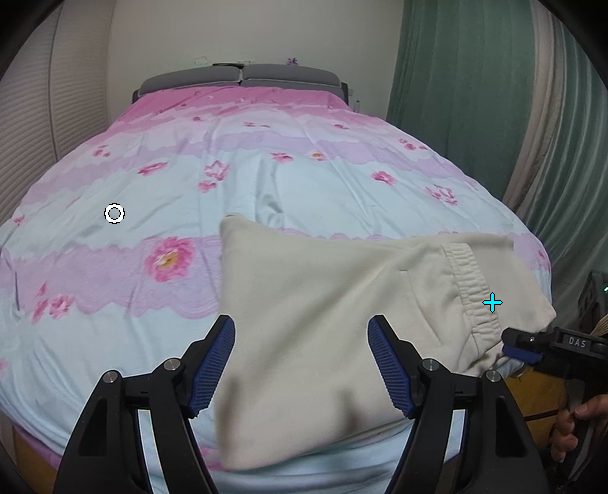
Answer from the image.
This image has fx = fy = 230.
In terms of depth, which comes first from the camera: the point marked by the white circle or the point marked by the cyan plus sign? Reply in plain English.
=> Weighing the point marked by the white circle against the point marked by the cyan plus sign for camera distance, the nearer is the point marked by the cyan plus sign.
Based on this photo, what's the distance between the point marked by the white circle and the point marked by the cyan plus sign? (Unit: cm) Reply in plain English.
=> The estimated distance from the point marked by the cyan plus sign to the point marked by the white circle is 57.5 centimeters.
